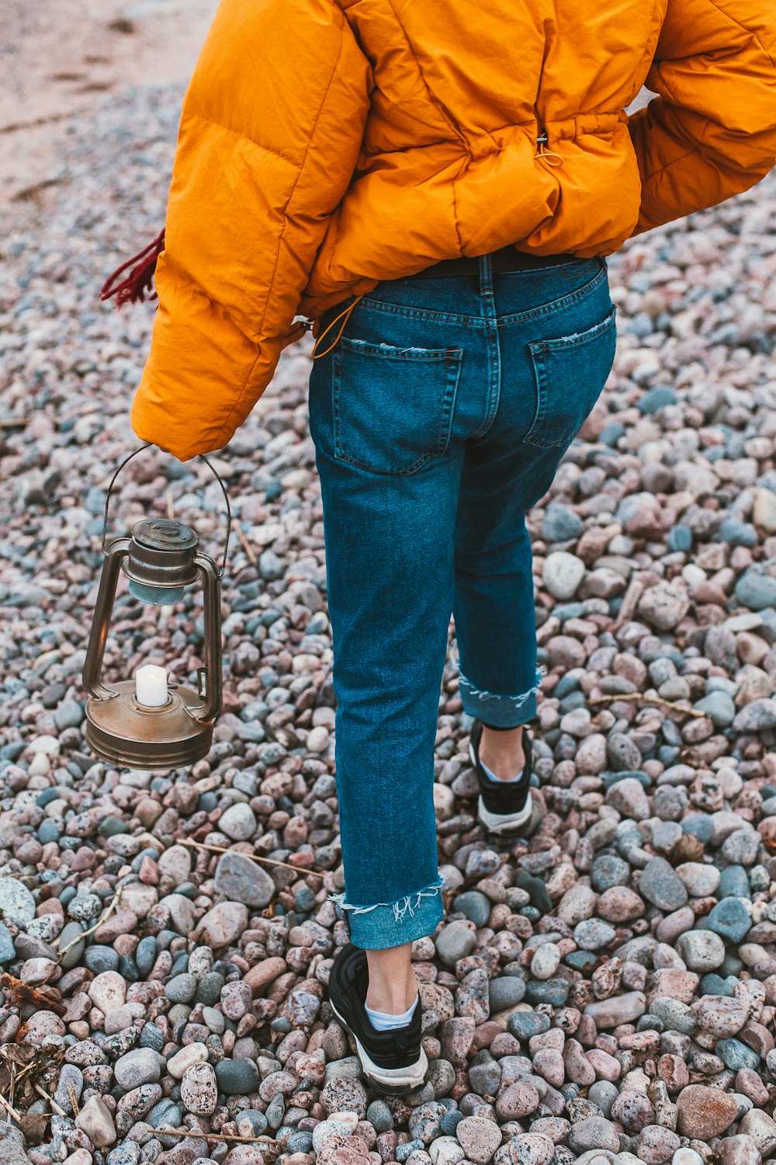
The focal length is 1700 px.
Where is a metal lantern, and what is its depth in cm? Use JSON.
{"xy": [149, 694], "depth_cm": 221.3}
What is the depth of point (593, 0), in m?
1.774
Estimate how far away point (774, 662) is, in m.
2.747
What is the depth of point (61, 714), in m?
2.774
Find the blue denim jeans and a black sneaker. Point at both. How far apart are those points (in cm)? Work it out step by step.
Blue denim jeans: pixel (440, 536), depth ≈ 195.5 cm
Black sneaker: pixel (372, 1045), depth ≈ 211.6 cm
Gap in the image plane ≈ 63.4 cm
Depth gap = 211.6 − 195.5 = 16.1 cm
Straight-line distance = √(gap in the image plane² + depth gap²) = √(63.4² + 16.1²) = 65.4 cm
